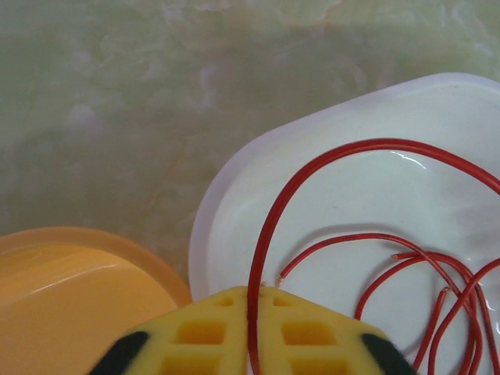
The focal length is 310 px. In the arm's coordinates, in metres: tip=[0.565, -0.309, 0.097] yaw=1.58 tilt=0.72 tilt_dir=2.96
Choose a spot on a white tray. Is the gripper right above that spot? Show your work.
White tray: at (215, 235)
Spot straight below the gripper: (234, 269)
Offset right in the picture: about -0.012 m
Offset up in the picture: about 0.015 m
Picture right, in the arm's axes = (cos(yaw), sin(yaw)) = (cos(1.58), sin(1.58)) = (-0.009, 1.000)
Picture up, in the arm's axes = (-sin(yaw), cos(yaw)) = (-1.000, -0.009)
Move = offset right * picture right + offset up * picture up = -0.012 * (-0.009, 1.000) + 0.015 * (-1.000, -0.009) = (-0.015, -0.012) m
Goal = tip + move = (0.565, -0.309) + (-0.015, -0.012) = (0.550, -0.321) m
Distance to move = sqrt((-0.015)^2 + (-0.012)^2) = 0.019 m
Lined up (within 0.02 m)? 0.019 < 0.02, so yes
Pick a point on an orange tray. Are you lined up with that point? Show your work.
Orange tray: at (79, 273)
Spot straight below the gripper: (234, 269)
Offset right in the picture: about -0.074 m
Offset up in the picture: about -0.002 m
Picture right, in the arm's axes = (cos(yaw), sin(yaw)) = (cos(1.58), sin(1.58)) = (-0.009, 1.000)
Picture up, in the arm's axes = (-sin(yaw), cos(yaw)) = (-1.000, -0.009)
Move = offset right * picture right + offset up * picture up = -0.074 * (-0.009, 1.000) + (-0.002) * (-1.000, -0.009) = (0.003, -0.074) m
Goal = tip + move = (0.565, -0.309) + (0.003, -0.074) = (0.568, -0.383) m
Distance to move = sqrt(0.003^2 + (-0.074)^2) = 0.074 m
Lined up (within 0.02 m)? 0.074 >= 0.02, so no
